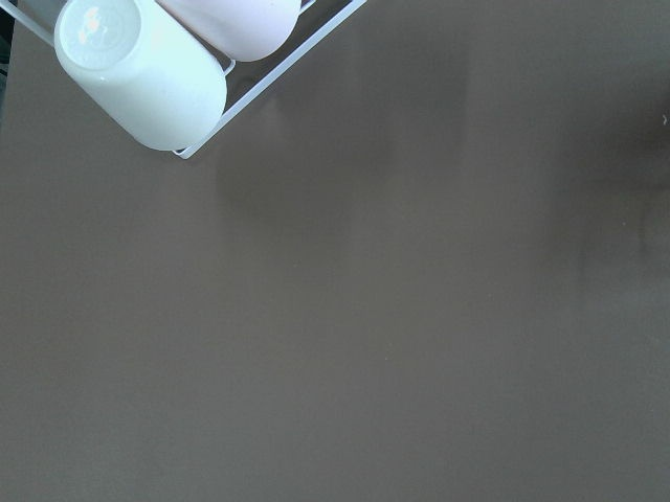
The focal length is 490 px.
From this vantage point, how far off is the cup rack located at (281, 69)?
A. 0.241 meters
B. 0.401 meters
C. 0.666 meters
B. 0.401 meters
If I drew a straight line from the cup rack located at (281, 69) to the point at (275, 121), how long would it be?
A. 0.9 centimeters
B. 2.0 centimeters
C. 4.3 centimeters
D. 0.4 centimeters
C. 4.3 centimeters
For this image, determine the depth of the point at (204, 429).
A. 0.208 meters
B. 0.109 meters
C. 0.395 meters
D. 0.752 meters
C. 0.395 meters
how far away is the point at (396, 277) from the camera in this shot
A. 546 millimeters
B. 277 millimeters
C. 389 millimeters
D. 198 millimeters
C. 389 millimeters
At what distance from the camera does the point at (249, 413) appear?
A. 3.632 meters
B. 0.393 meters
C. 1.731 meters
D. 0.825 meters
B. 0.393 meters
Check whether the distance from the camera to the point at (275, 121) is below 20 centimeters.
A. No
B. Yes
A. No
